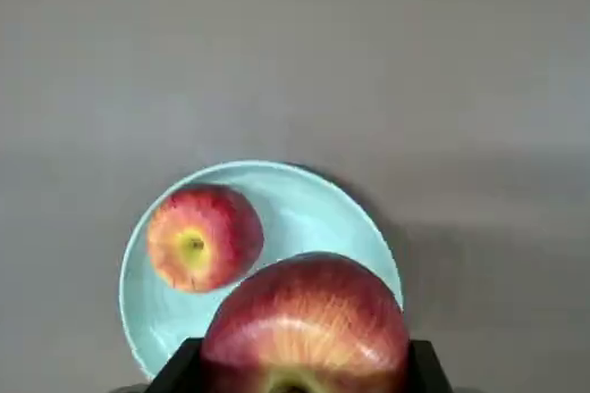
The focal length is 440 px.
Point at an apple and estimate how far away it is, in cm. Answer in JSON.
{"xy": [304, 346], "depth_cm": 12.3}
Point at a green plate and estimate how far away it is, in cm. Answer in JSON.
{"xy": [306, 215], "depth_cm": 30.5}
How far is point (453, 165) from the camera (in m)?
0.300
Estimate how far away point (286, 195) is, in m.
0.304
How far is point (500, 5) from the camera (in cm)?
28.5
